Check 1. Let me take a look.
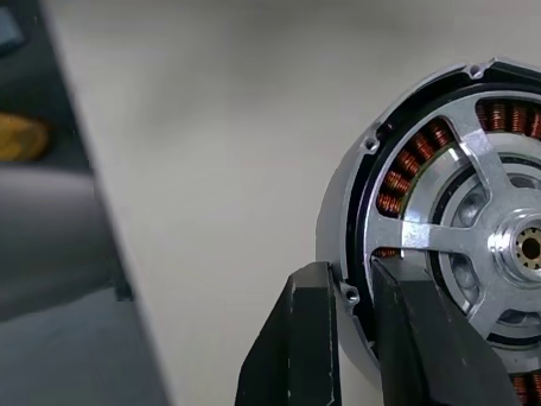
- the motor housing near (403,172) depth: 10.0 cm.
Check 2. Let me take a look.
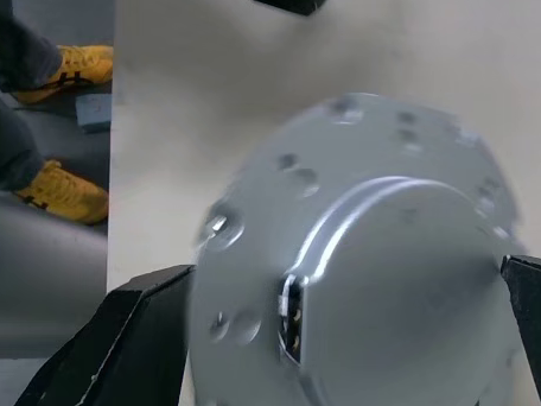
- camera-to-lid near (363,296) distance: 8.6 cm.
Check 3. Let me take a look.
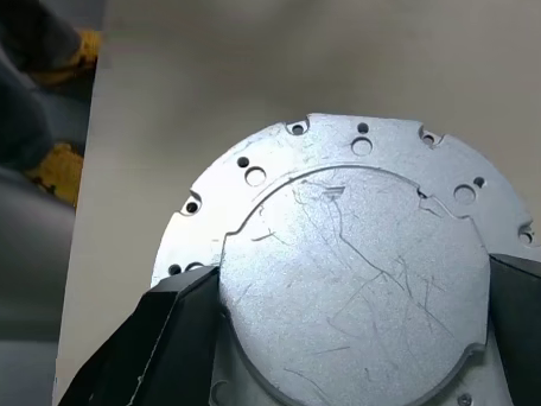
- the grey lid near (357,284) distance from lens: 9.2 cm.
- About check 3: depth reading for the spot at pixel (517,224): 9.5 cm.
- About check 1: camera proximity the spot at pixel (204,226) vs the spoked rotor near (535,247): The spoked rotor near (535,247).
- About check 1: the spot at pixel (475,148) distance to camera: 9.8 cm.
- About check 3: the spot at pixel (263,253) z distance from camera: 9.8 cm.
